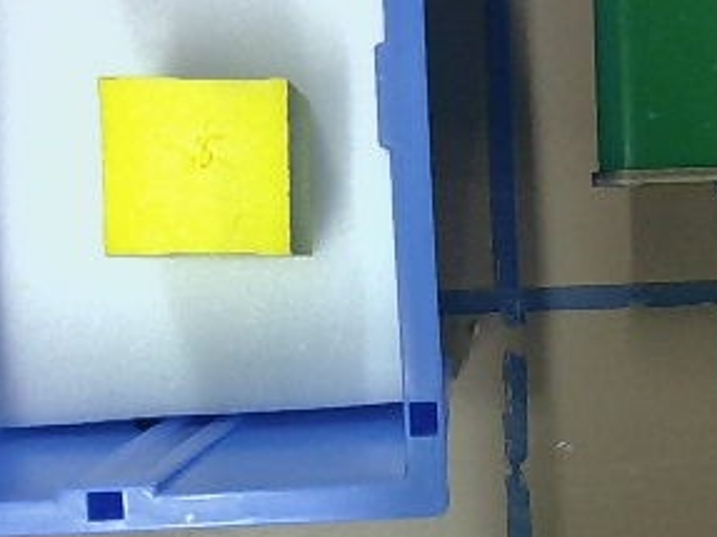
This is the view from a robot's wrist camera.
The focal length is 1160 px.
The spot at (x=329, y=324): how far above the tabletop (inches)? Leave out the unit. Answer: 1.3
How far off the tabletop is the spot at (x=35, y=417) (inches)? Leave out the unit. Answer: 1.4
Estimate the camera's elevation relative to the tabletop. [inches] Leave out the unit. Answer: 18.9
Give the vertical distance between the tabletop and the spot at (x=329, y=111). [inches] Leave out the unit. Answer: 1.3
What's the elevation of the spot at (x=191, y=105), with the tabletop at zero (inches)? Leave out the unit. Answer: 3.4
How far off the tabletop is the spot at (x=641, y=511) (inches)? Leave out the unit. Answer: 0.0
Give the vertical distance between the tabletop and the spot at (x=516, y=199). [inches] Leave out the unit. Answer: 0.0
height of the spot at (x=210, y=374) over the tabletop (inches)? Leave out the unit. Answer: 1.4
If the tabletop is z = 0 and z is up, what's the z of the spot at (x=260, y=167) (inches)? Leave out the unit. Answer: 3.4
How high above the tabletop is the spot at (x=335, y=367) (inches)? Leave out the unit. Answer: 1.3
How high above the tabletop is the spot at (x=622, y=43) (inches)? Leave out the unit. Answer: 2.8
